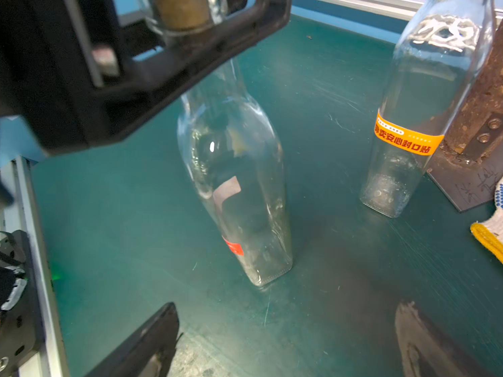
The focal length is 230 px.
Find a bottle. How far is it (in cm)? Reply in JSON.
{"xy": [443, 45], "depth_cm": 14.6}
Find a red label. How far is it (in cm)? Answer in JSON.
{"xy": [235, 247], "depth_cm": 17.2}
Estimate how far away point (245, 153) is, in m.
0.115
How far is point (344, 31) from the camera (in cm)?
57.5
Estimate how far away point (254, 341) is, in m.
0.241
